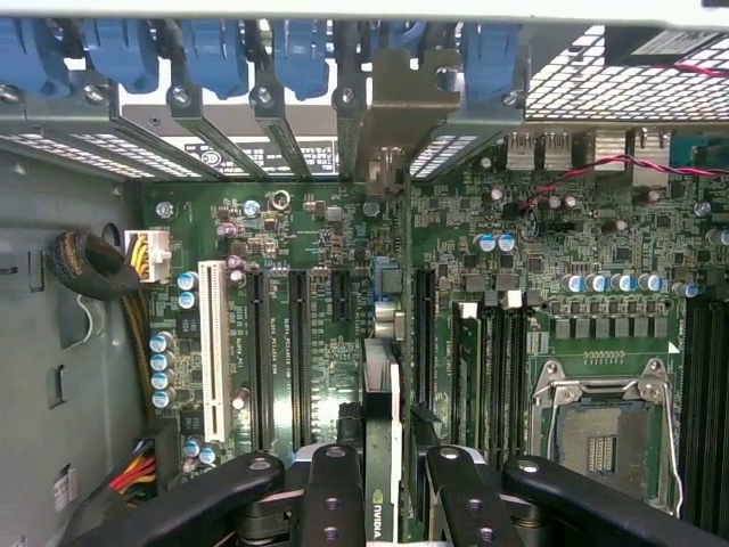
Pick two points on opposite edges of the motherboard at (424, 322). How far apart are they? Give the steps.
Actual size ≈ 27.3 cm
Edges: (151, 300), (685, 343)
Size in the image = √((685 − 151)² + (343 − 300)²) = 536 px
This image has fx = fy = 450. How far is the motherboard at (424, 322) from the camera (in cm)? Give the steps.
Depth = focal length × actual size ÷ size in the image = 450 × 27.3 ÷ 536 = 22.9 cm
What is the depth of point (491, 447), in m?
0.230
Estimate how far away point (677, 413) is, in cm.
23.5
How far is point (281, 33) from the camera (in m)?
0.093
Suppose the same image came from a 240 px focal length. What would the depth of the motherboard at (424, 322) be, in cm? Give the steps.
Depth = focal length × actual size ÷ size in the image = 240 × 27.3 ÷ 536 = 12.2 cm
